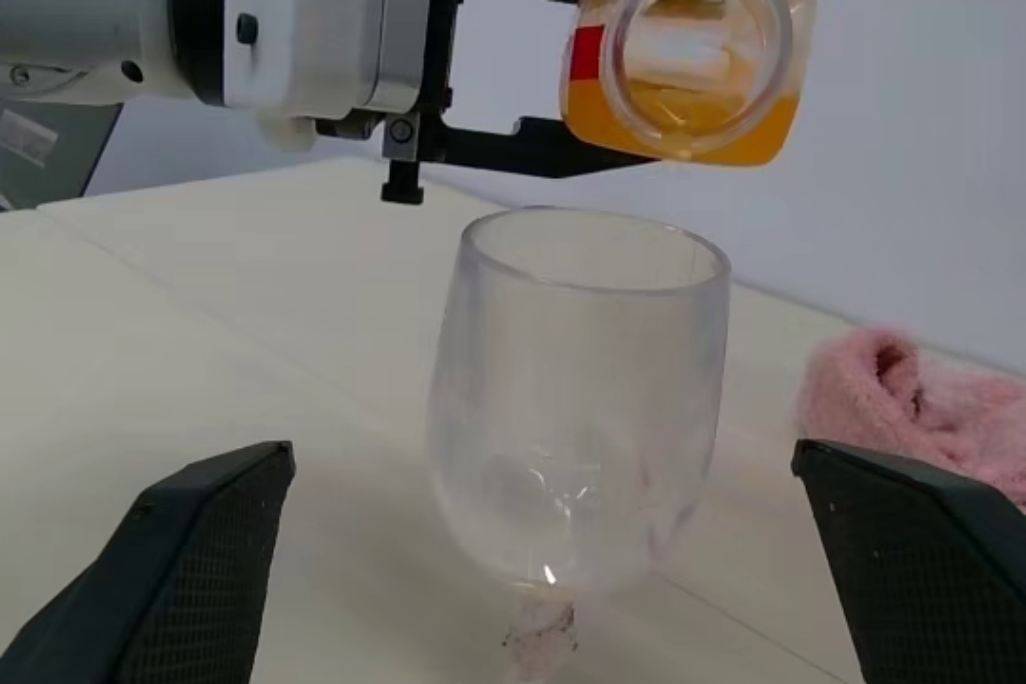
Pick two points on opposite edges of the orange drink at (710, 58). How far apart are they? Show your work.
Real span ~ 5.3 cm
Edges: (567, 42), (807, 69)
Span in the image = sqrt((807 - 567)**2 + (69 - 42)**2) = 242 px
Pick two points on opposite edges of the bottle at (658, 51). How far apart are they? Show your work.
Real span ~ 5.2 cm
Edges: (568, 40), (804, 70)
Span in the image = sqrt((804 - 568)**2 + (70 - 40)**2) = 238 px
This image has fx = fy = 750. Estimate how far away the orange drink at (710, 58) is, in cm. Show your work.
Distance from the camera = focal length * real span / span in the image = 750 * 5.3 / 242 = 16.4 cm
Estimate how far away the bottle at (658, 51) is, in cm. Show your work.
Distance from the camera = focal length * real span / span in the image = 750 * 5.2 / 238 = 16.4 cm
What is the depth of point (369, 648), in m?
0.28
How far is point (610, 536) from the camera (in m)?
0.17
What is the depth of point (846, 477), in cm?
9.1
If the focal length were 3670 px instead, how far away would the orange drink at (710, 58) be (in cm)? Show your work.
Distance from the camera = focal length * real span / span in the image = 3670 * 5.3 / 242 = 80.4 cm
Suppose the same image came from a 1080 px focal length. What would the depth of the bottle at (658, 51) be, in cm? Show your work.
Distance from the camera = focal length * real span / span in the image = 1080 * 5.2 / 238 = 23.6 cm
